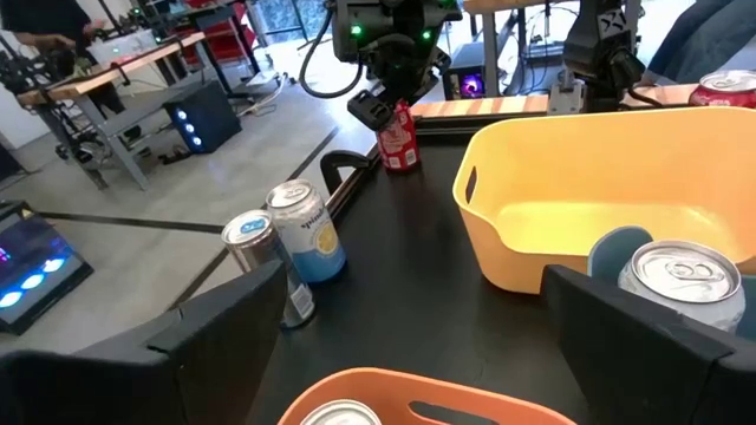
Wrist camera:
Tapping the silver-white soda can located at 678,273 on its right edge sends it which way, away from the centre or toward the centre of the image?
Answer:
toward the centre
With x increasing rightward in the image, would sorting the list [the blue-and-silver soda can located at 302,222, the silver-white soda can located at 678,273] by ascending x leave it unchanged?
Answer:
yes
Quick one, camera's view: which side of the blue-and-silver soda can located at 302,222 is closer to the gripper, right or left?
Answer:
right
In a depth visualization where nearer surfaces are drawn brighter, which would appear brighter, the silver-white soda can located at 678,273 or the blue-and-silver soda can located at 302,222?
Answer:
the silver-white soda can
